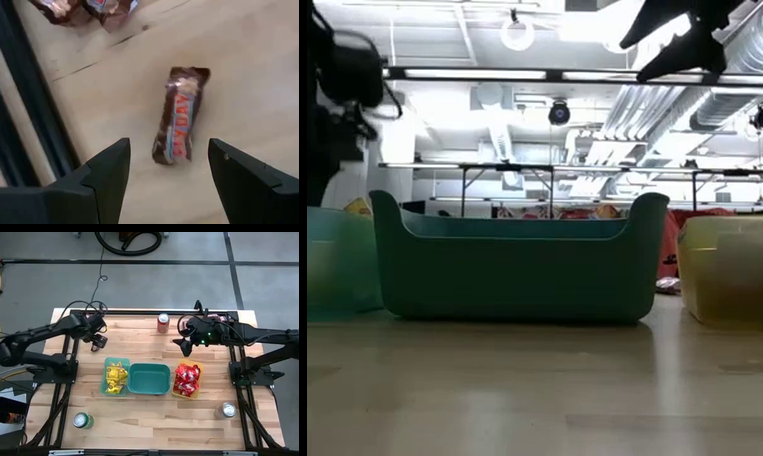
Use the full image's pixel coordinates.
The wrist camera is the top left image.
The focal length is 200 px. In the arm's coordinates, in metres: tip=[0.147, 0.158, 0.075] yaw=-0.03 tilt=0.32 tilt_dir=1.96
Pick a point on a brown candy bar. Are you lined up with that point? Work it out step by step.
Brown candy bar: at (178, 115)
Spot straight below the gripper: (175, 132)
Error right in the picture ≈ 0.004 m
Error up in the picture ≈ 0.013 m
Picture right, in the arm's axes = (cos(yaw), sin(yaw)) = (cos(-0.03), sin(-0.03)) = (1.000, -0.030)
Picture up, in the arm's axes = (-sin(yaw), cos(yaw)) = (0.030, 1.000)
Move = error right × picture right + error up × picture up = 0.004 × (1.000, -0.030) + 0.013 × (0.030, 1.000) = (0.004, 0.013) m
New position = tip + move = (0.147, 0.158) + (0.004, 0.013) = (0.151, 0.171) m
Distance to move = √(0.004² + 0.013²) = 0.014 m
Lined up (within 0.02 m)? 0.014 < 0.02, so yes
